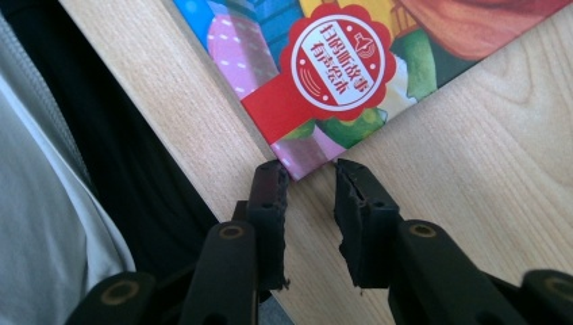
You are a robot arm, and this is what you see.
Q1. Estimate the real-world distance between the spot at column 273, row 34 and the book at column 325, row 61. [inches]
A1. 0.8

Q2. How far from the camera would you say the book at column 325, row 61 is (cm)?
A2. 9.8

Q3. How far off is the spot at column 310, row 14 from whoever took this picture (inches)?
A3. 3.8

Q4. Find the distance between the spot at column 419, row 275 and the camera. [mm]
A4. 56

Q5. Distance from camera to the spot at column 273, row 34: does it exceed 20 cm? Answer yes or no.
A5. No

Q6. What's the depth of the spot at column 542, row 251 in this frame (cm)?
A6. 11.4

